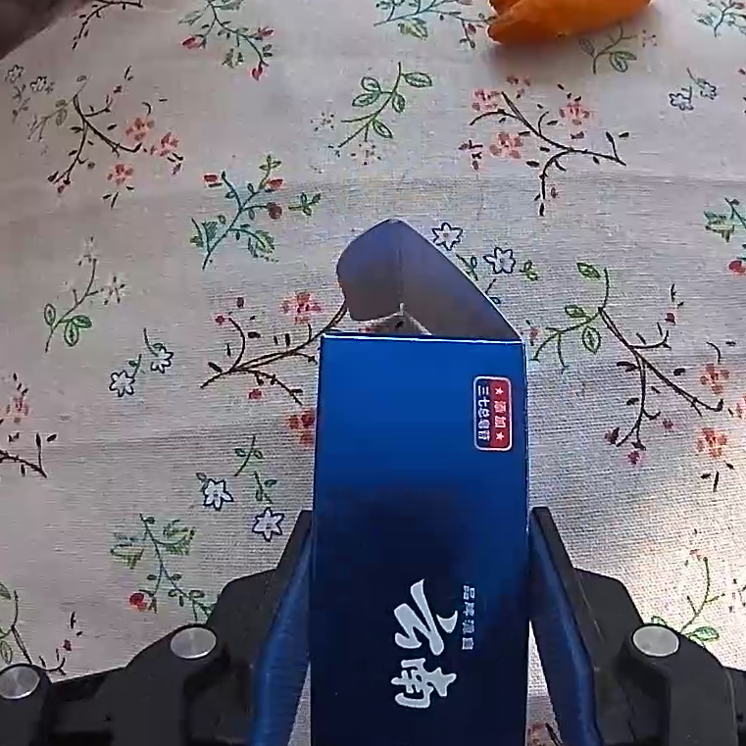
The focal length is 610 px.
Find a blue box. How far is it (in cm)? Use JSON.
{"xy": [422, 419], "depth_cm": 11.1}
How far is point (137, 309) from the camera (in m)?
0.18
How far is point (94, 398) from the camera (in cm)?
17.1
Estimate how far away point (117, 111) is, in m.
0.19
